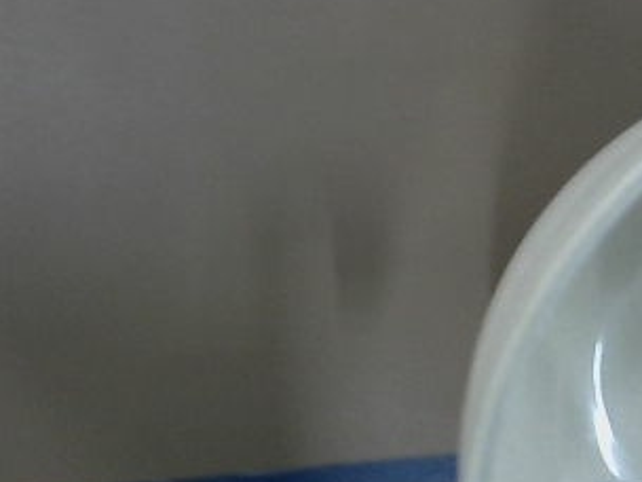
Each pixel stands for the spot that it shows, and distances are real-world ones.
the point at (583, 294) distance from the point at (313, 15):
8.3 cm.
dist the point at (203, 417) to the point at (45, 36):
8.5 cm.
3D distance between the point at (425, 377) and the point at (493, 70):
6.7 cm.
